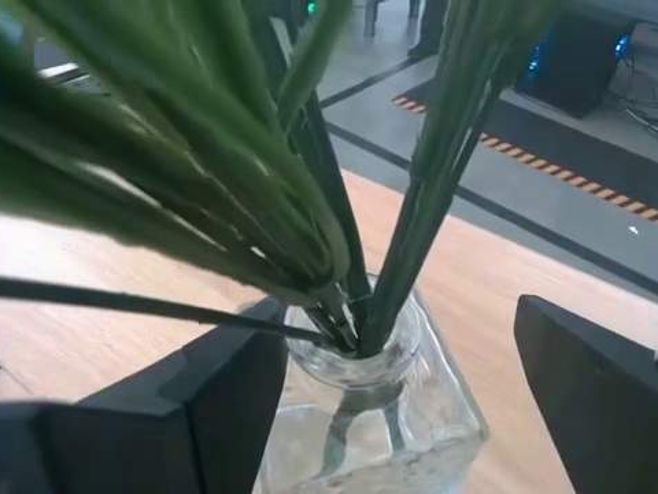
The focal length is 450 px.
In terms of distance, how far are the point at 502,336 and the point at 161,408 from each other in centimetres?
16.9

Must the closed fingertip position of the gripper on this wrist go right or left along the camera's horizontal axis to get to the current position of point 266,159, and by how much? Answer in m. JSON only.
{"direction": "left", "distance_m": 0.028}

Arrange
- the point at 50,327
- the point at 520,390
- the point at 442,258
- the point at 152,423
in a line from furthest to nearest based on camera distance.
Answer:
the point at 442,258 → the point at 50,327 → the point at 520,390 → the point at 152,423

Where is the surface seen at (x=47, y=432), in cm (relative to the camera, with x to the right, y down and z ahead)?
(-2.3, 1.5, 3.7)

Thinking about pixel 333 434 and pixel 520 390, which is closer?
pixel 333 434

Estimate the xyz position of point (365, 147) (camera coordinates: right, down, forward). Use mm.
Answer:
(190, -511, 2280)

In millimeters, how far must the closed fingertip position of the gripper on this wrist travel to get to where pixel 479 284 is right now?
123

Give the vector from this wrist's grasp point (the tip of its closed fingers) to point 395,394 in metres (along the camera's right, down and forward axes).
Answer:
(-0.003, 0.017, -0.002)

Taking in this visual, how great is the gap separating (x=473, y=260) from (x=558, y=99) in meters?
2.942

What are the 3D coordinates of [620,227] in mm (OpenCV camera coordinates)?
(1295, -89, 1874)

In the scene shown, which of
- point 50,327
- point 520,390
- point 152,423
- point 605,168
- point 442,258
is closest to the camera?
point 152,423

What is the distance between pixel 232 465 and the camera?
0.075 metres

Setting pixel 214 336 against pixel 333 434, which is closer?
pixel 214 336

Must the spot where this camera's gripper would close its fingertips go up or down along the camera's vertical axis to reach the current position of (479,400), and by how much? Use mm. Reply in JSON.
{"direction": "down", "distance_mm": 43}

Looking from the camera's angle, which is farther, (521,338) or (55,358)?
(55,358)

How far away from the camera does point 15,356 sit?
0.191 m

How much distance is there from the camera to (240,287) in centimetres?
21.8

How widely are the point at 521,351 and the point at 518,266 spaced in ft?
0.451

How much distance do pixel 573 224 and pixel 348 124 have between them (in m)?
1.258

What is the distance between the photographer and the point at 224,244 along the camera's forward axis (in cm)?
7.2

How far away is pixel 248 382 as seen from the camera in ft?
0.267

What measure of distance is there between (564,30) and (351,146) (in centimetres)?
146.4

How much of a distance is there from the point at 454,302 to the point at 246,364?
0.490 feet

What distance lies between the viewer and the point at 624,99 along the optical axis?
2676 mm

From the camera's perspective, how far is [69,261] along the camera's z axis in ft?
0.747

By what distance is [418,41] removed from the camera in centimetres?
331.4

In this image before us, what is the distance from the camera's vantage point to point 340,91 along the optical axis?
270.6 centimetres
